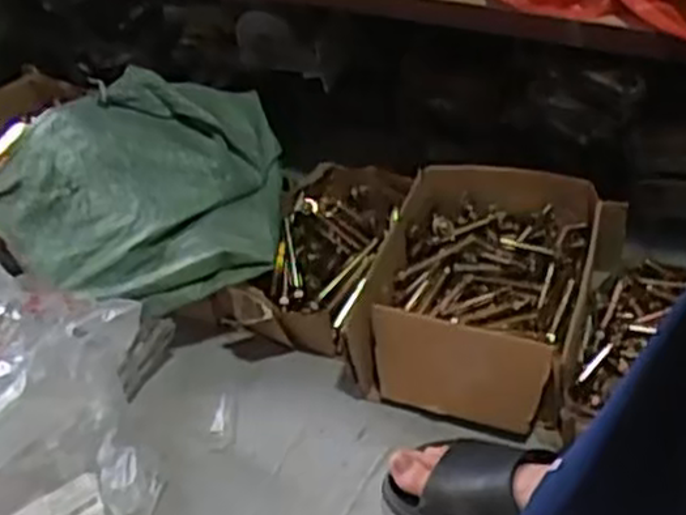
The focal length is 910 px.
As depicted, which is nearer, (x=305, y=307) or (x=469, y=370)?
(x=469, y=370)

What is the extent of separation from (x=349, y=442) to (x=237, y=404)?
13.0cm

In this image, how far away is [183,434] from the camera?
0.941m

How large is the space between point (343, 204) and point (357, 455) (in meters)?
0.317

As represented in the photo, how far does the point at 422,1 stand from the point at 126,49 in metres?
0.507

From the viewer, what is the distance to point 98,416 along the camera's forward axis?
0.903 meters

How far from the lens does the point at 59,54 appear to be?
1323 millimetres

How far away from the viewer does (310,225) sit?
1.064m

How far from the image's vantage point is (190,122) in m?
1.034

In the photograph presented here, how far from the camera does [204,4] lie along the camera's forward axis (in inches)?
44.57

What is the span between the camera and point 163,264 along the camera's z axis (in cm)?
97.0

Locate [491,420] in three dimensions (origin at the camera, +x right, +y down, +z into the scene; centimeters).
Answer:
(14.5, 15.9, 88.5)

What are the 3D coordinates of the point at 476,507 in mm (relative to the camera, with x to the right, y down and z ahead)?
(116, 216, 791)

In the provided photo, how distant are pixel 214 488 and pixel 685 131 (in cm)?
61.9

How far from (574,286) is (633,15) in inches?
11.60

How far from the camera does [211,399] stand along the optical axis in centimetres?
97.3

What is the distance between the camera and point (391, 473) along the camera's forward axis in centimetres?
82.9

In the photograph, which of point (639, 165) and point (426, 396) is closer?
point (426, 396)

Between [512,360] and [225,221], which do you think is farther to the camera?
[225,221]

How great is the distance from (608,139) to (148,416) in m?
0.581

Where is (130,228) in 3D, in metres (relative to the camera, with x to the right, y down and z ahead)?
(-0.221, -0.032, 0.995)
